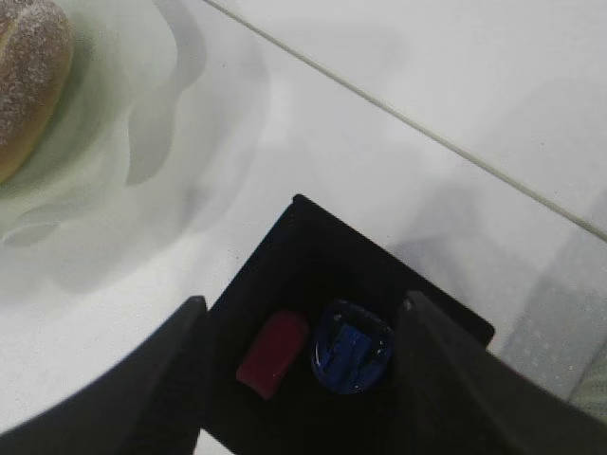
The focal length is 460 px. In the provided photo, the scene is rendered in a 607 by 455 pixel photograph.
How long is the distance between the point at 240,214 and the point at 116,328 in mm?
86

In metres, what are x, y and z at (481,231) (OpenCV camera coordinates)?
(0.096, 0.012, 0.254)

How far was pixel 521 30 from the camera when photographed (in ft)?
0.960

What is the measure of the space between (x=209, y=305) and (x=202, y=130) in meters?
0.102

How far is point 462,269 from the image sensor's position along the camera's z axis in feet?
0.811

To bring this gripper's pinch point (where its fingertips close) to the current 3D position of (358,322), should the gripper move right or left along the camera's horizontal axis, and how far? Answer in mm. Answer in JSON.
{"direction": "right", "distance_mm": 27}

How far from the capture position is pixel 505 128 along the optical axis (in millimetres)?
273

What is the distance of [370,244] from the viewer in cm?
14.1

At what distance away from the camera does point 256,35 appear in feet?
0.964

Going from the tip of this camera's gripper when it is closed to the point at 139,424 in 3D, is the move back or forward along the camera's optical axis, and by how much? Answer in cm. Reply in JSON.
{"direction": "back", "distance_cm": 5.0}

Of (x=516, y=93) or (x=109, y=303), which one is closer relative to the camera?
(x=109, y=303)

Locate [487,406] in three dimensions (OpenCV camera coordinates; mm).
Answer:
(28, 30, 71)

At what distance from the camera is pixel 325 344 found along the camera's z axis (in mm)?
222

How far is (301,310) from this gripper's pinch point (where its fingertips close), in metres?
0.103

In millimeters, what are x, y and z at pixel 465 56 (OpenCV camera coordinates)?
(98, -94, 288)

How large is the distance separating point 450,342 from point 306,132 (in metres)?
0.197

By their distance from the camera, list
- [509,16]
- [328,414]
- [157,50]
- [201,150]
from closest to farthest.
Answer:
[328,414] → [157,50] → [201,150] → [509,16]

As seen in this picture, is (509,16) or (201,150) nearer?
(201,150)

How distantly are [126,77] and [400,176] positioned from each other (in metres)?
0.167

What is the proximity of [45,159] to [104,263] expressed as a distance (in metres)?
0.072

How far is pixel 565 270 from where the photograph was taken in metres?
0.247

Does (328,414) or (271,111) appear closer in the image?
(328,414)

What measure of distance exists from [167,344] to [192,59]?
235mm

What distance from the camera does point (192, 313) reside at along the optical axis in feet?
0.343

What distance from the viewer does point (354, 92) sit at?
0.281 meters

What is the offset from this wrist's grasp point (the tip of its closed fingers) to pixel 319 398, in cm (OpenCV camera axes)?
(0.8, 6.3, 9.8)

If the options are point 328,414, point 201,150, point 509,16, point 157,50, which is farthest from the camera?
point 509,16
